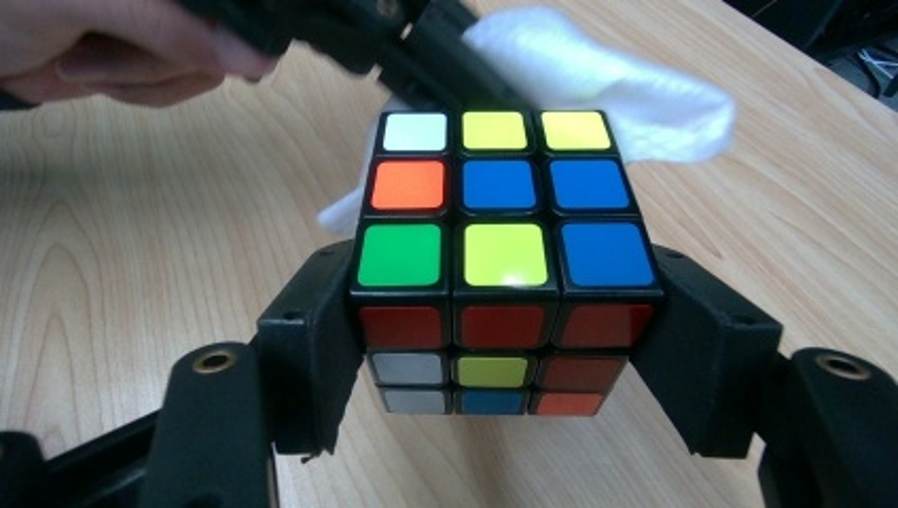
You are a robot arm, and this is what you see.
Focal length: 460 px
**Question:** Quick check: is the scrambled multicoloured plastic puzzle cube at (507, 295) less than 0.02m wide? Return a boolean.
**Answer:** false

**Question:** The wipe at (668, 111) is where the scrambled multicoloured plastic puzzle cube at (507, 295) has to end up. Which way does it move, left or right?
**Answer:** right

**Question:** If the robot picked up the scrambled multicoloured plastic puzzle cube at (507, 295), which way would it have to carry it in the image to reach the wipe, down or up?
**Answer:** up

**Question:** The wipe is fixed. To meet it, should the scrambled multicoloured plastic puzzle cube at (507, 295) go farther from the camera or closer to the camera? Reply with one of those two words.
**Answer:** farther

